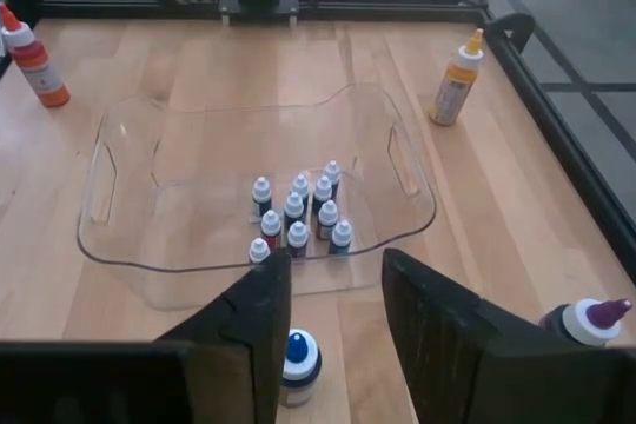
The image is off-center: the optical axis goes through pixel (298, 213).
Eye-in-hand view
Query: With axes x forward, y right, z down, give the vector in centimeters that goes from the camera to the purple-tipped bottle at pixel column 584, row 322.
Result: 25.3, 19.1, 7.3
